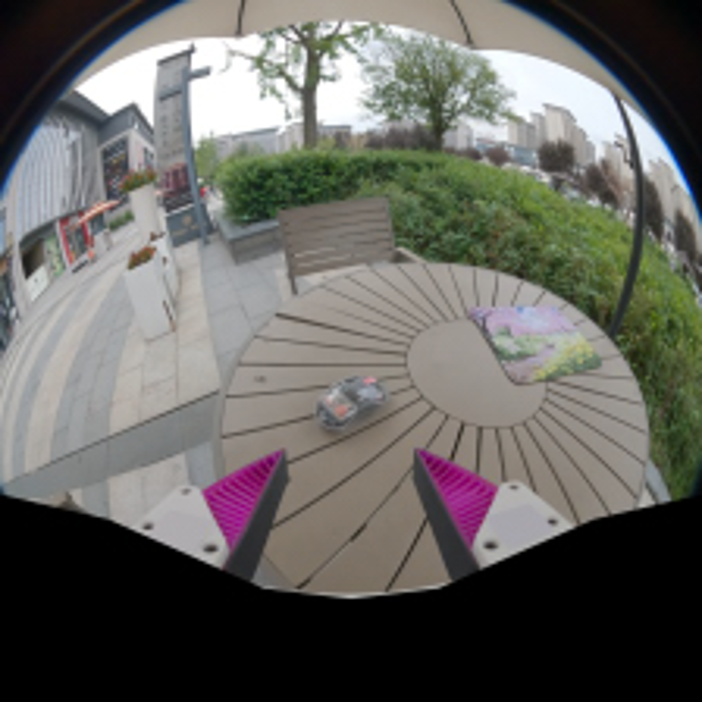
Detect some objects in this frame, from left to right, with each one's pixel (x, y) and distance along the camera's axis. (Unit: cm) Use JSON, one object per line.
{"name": "white planter", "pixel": [142, 202], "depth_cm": 333.3}
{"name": "white planter", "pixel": [151, 302], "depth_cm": 179.0}
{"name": "white planter", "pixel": [161, 246], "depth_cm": 237.6}
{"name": "green tree", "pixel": [208, 161], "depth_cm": 367.4}
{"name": "brown slatted chair", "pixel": [343, 233], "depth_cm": 110.9}
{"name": "clear plastic container", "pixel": [346, 402], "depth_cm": 34.9}
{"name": "colorful floral placemat", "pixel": [531, 343], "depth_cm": 44.4}

